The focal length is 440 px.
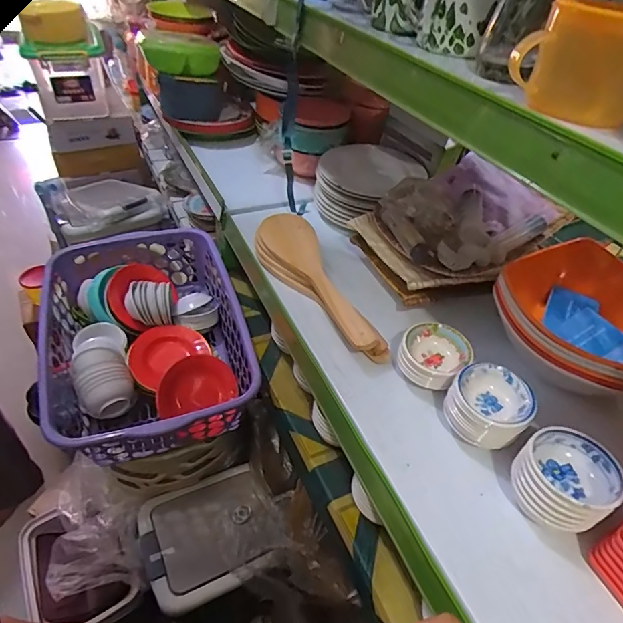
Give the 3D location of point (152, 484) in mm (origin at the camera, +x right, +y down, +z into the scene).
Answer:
(-282, 307, 782)

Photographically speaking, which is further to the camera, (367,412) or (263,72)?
(263,72)

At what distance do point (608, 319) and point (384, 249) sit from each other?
0.34 metres

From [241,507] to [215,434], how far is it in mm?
154

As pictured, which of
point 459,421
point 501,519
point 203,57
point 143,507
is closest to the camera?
point 501,519

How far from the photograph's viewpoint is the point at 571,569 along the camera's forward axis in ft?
1.43

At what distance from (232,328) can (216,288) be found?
0.12m

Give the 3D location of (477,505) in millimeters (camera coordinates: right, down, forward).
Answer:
(180, 210, 478)

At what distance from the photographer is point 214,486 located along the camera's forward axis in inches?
32.58

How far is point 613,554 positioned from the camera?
0.41 meters

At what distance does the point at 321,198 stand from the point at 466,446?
0.53 meters

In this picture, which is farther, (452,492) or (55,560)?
(55,560)

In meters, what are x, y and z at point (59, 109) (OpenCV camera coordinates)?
(-0.687, -0.549, 1.198)

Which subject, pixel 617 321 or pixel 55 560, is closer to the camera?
pixel 617 321

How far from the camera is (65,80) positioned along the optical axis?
3.604 ft

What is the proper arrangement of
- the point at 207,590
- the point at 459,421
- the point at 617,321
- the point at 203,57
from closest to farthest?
the point at 459,421
the point at 617,321
the point at 207,590
the point at 203,57

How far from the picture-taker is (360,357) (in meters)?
0.61

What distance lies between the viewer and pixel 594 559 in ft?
1.41

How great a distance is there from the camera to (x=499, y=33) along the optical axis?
43.3 centimetres

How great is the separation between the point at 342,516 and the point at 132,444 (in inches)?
13.54

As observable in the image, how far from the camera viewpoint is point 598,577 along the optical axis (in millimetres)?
430

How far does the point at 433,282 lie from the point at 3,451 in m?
1.34

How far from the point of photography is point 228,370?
79.7 centimetres
